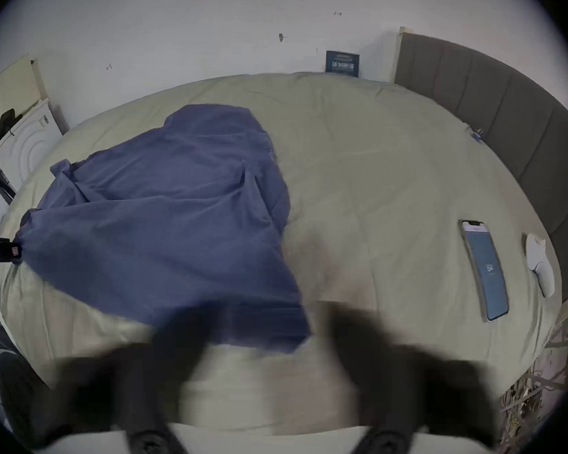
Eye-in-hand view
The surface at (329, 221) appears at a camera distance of 8 inches.
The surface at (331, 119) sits 13 inches from the camera.
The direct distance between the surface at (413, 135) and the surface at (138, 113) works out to 32 inches.
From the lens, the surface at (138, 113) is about 18 inches away.
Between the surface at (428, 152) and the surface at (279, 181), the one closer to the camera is the surface at (279, 181).
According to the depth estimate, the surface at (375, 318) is 6 inches from the camera.
